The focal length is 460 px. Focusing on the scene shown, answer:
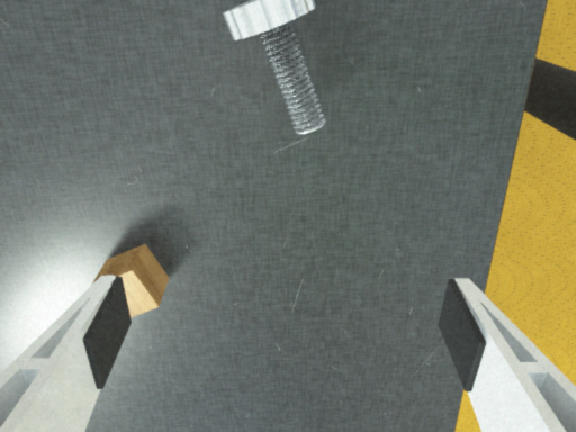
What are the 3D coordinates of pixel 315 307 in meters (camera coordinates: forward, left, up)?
(0.375, -0.023, -0.075)

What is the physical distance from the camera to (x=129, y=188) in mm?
322

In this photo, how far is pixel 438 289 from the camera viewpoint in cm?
36.8

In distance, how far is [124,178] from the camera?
319 millimetres

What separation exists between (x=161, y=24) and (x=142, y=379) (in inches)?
11.83

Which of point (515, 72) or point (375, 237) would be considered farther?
point (375, 237)

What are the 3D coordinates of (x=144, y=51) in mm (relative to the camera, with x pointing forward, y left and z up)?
(279, 87, 100)

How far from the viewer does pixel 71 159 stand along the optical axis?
0.31 meters

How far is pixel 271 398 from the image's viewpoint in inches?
16.73

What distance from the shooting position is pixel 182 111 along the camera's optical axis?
0.975 feet

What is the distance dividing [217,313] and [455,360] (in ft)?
0.99

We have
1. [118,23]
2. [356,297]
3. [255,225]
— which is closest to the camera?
[118,23]

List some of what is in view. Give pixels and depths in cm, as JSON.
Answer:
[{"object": "bolt", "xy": [281, 53], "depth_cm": 25.2}, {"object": "cube", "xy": [137, 278], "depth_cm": 31.6}]

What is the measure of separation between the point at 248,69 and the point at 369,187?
4.56 inches

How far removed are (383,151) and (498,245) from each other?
1.04 metres

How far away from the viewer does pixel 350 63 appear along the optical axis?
28.5cm

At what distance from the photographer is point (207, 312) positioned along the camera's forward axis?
376 mm

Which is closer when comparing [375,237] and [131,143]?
[131,143]
